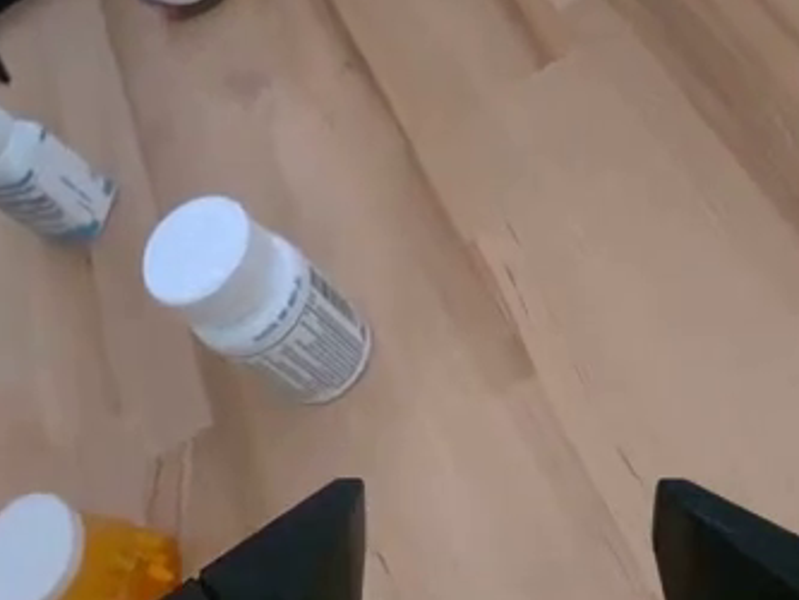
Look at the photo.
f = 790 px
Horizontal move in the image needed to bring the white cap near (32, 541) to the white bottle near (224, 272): right.
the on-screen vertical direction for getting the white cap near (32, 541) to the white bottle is up
